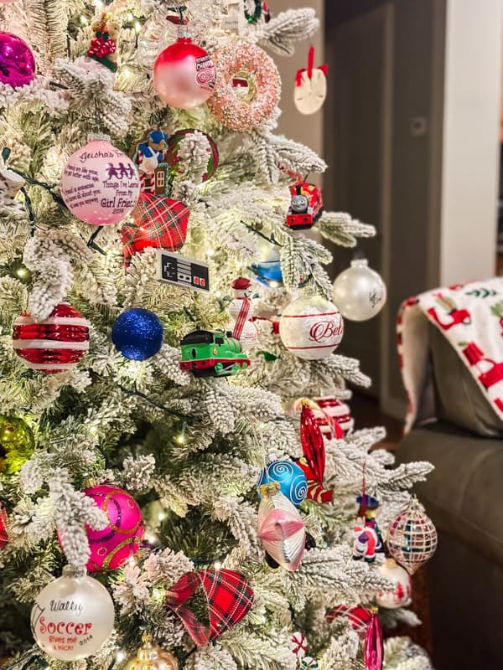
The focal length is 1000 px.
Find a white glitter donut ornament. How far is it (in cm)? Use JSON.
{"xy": [244, 86], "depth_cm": 108.7}
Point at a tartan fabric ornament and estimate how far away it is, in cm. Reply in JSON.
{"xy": [210, 602], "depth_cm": 99.9}
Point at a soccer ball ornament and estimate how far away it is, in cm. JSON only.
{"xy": [72, 615], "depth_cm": 89.2}
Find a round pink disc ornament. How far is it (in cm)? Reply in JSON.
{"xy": [100, 183], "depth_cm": 91.9}
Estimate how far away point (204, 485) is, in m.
1.051
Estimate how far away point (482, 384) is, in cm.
140.9
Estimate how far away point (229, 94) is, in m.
1.063
